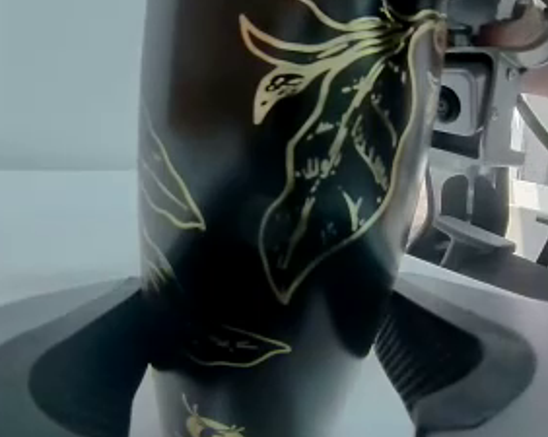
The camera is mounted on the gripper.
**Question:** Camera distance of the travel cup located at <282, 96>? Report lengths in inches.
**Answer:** roughly 2.2 in

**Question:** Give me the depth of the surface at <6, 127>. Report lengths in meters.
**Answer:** roughly 0.334 m

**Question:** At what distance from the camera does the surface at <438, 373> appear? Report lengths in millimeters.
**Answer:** roughly 83 mm

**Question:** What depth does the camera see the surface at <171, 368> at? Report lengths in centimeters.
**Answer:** roughly 10.0 cm

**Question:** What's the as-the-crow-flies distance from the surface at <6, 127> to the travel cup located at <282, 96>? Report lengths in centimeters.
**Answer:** roughly 50.5 cm

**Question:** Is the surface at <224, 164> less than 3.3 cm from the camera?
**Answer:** nope

